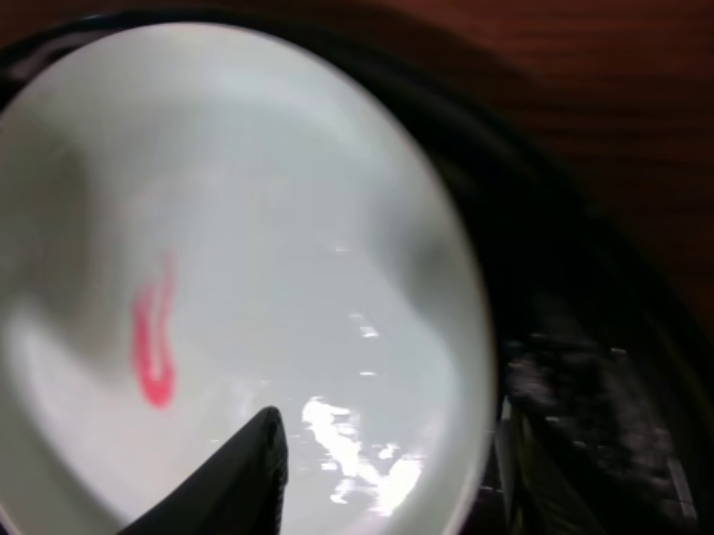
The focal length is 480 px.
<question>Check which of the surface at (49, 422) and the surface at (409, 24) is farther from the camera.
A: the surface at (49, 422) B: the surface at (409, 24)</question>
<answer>A</answer>
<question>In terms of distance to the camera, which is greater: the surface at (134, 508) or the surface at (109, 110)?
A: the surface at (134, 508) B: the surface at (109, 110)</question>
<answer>A</answer>
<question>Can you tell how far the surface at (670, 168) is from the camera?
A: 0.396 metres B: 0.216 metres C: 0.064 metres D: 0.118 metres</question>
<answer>D</answer>
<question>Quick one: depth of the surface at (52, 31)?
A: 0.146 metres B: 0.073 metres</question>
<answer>A</answer>
